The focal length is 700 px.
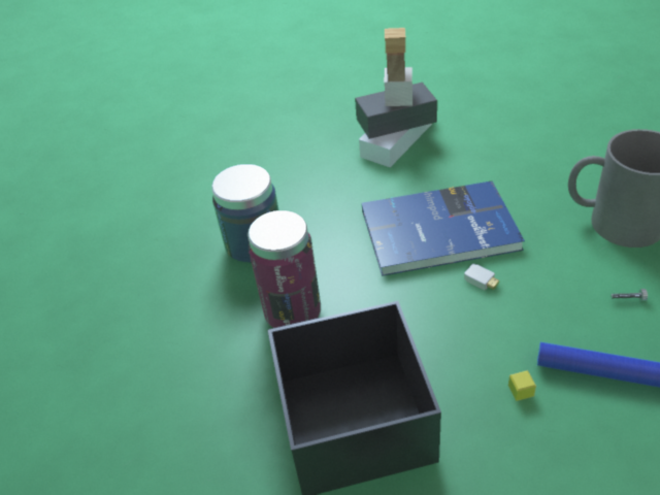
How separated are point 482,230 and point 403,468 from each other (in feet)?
1.075

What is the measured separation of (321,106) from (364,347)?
1.672 feet

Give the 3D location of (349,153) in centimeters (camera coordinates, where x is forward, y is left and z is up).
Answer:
(101.4, -2.8, 13.7)

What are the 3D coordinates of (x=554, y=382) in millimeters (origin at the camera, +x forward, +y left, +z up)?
(702, -228, -137)

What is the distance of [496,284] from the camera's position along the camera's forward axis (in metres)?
0.795

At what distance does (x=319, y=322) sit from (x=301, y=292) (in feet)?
0.218

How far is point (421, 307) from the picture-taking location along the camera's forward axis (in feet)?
2.590

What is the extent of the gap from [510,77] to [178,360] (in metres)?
0.706

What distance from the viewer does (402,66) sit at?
3.042 feet

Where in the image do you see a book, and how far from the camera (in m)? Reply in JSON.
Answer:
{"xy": [440, 228], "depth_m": 0.859}

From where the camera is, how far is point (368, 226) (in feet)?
2.865

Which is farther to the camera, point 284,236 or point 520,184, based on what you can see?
point 520,184

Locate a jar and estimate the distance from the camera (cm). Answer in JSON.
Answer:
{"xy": [241, 205], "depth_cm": 80.1}

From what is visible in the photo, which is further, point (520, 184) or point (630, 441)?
point (520, 184)

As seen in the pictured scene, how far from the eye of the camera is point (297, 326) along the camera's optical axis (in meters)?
0.677

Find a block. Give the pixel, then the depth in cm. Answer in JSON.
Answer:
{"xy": [522, 386], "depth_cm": 67.9}

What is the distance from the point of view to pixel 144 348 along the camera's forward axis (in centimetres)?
78.4

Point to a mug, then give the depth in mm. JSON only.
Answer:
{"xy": [631, 193], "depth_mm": 778}

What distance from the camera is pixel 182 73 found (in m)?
1.221

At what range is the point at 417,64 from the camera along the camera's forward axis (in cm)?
118.2

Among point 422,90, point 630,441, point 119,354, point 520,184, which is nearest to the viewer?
point 630,441
